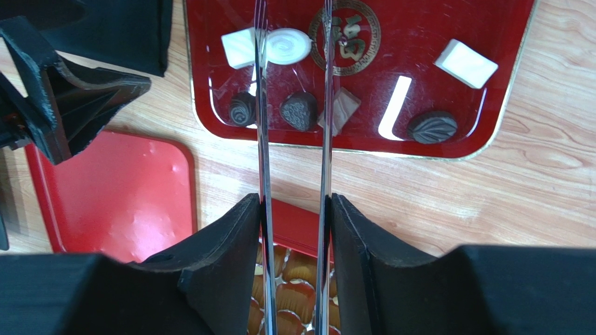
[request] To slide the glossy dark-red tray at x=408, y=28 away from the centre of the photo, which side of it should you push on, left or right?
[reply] left
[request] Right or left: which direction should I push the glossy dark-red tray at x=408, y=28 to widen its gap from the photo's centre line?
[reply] right
